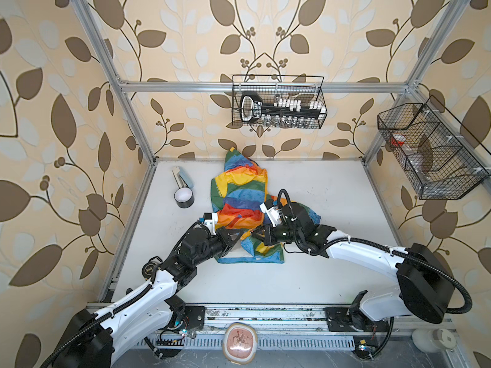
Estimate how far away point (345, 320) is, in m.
0.747
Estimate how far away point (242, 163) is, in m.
1.087
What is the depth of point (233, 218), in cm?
97.5
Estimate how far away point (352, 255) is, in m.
0.540
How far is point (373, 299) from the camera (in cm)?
59.9
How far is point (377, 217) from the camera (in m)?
1.006
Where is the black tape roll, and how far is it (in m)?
(183, 197), 1.077 m
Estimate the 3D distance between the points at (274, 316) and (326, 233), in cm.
37.2
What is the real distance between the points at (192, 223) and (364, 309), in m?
0.585
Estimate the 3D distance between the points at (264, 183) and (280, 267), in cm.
38.7
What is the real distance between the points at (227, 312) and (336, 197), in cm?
69.3
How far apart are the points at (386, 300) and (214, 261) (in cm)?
57.4
